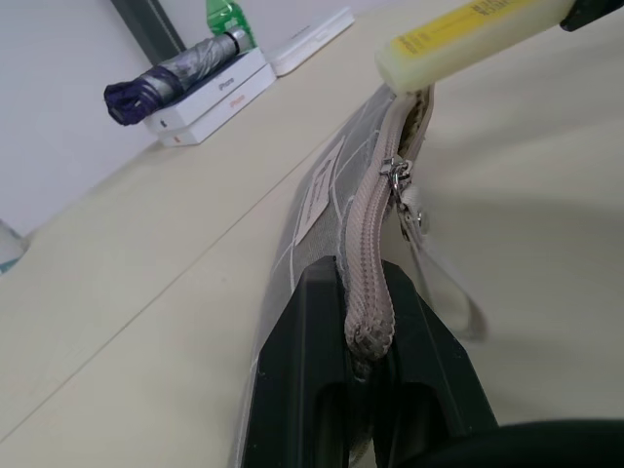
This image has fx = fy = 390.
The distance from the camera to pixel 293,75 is 21 in.
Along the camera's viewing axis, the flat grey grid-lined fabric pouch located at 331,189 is 5 in out.
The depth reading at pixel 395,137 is 4 in.
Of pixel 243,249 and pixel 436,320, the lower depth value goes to pixel 436,320.
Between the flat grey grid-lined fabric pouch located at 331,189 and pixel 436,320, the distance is 3 in.
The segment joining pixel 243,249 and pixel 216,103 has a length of 12 in.
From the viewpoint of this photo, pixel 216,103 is 20 in away.
